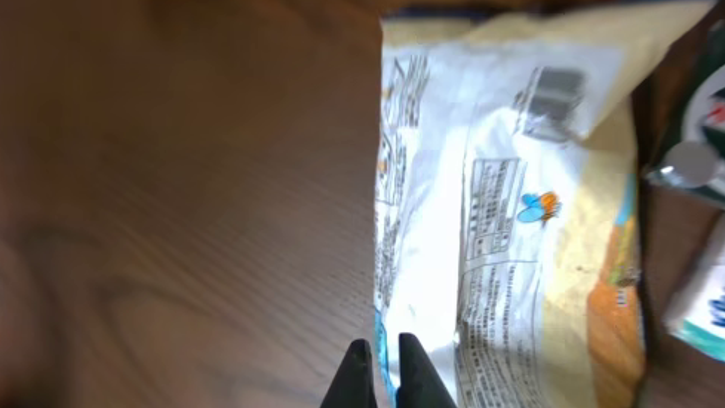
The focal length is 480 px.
Give me the range from the camera to the point at <240, 28>. Measure in inches. Round it. Don't use digits. Answer: Eleven inches.
What's the depth of the point at <202, 158> in this frame? Measure in inches. Round it. Don't use digits. Answer: Twelve inches.
Distance, the point at <240, 28> to the point at <624, 407>? Measure in inches. Round it. Don't use digits. Answer: Eleven inches.
